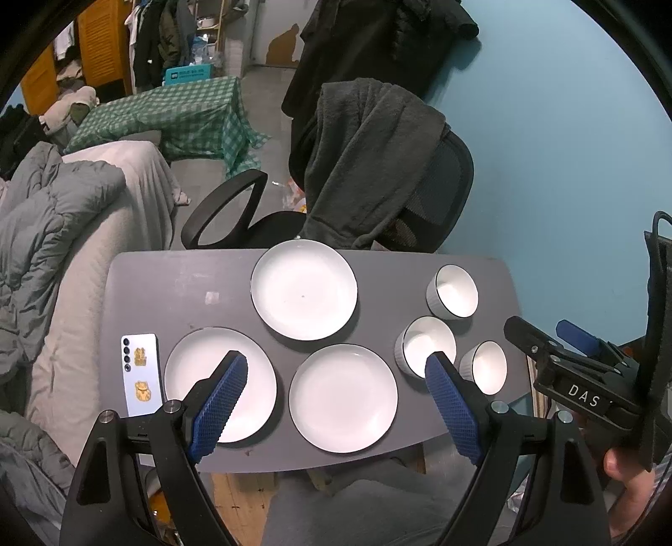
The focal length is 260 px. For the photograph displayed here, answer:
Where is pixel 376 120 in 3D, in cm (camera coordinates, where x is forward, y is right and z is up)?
(45.1, 8.6, 33.4)

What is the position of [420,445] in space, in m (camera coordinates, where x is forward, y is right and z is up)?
(0.974, 0.393, -0.752)

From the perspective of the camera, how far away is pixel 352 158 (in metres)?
0.53

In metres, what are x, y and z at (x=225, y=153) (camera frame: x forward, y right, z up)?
(1.162, -0.581, 0.686)

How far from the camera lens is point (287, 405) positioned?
0.35 m

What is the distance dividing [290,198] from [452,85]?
925mm

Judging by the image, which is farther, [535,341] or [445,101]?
[445,101]

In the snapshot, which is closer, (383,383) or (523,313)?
(383,383)

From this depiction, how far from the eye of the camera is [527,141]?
45.7cm

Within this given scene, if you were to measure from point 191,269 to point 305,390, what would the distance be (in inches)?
10.54

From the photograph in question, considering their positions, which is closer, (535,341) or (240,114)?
(535,341)

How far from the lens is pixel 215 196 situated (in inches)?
20.30

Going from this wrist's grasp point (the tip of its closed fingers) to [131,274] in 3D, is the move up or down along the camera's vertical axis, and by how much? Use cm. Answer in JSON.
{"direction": "up", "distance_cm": 4.8}

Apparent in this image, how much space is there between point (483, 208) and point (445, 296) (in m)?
0.38

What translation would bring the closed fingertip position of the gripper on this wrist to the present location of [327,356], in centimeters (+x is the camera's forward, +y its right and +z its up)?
(24.4, -1.0, -7.6)

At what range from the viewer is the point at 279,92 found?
5.640 ft

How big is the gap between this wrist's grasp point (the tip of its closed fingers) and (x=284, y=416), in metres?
0.28

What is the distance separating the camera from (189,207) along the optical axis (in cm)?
112.5

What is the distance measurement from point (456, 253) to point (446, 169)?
392 mm

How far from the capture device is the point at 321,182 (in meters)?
0.61

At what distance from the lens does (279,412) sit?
34.2 cm

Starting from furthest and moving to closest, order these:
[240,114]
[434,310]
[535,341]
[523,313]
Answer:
[240,114] > [523,313] > [434,310] > [535,341]

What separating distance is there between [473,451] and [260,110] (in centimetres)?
208.6

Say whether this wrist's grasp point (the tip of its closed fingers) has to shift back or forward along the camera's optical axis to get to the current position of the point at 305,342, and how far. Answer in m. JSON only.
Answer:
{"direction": "forward", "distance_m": 0.262}

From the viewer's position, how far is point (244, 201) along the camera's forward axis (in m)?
1.22

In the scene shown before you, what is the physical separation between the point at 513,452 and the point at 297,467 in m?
0.36

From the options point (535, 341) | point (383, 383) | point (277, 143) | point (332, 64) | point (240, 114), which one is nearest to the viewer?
point (535, 341)
